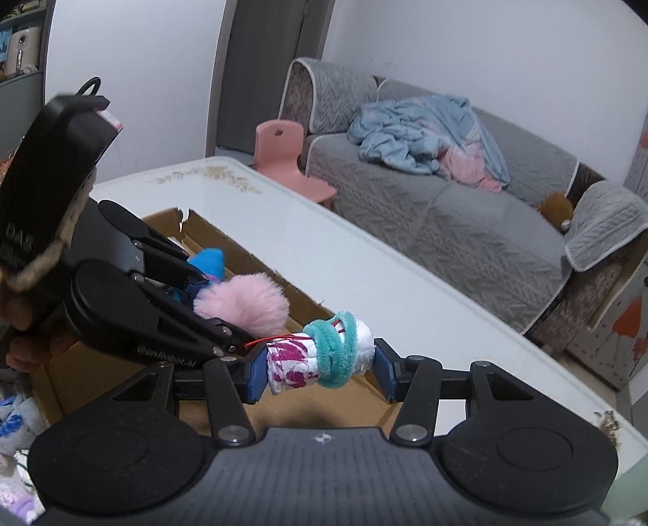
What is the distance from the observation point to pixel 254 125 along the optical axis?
204.4 centimetres

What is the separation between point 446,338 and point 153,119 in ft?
4.79

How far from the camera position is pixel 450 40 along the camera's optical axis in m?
1.19

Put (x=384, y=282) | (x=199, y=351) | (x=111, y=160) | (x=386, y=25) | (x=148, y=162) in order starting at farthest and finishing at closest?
(x=386, y=25) > (x=148, y=162) > (x=111, y=160) > (x=384, y=282) > (x=199, y=351)

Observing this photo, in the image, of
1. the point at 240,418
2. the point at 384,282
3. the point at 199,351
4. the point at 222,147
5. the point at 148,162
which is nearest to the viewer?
the point at 240,418

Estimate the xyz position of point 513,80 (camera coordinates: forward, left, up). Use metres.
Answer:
(1.088, -1.004, 1.030)

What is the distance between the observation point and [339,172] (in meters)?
1.19

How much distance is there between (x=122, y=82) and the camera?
0.86m

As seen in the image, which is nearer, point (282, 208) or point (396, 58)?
point (282, 208)

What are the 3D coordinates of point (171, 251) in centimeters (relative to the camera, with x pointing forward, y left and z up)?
(21.2, 11.9, 1.9)

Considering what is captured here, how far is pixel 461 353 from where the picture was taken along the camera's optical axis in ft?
1.00

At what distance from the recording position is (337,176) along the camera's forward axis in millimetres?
1202

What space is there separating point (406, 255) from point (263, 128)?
0.74 meters

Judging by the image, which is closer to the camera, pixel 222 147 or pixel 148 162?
pixel 148 162

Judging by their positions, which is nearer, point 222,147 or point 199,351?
point 199,351

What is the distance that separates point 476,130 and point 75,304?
5.199 feet

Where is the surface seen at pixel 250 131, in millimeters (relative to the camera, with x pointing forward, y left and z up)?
(2090, 570, 1118)

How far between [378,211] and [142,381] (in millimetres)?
1141

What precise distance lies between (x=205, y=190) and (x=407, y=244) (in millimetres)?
826

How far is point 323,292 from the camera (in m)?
0.34

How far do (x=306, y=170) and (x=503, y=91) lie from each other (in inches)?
45.63

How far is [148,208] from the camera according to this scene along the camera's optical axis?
41.5 centimetres

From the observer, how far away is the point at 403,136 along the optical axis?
1117 mm
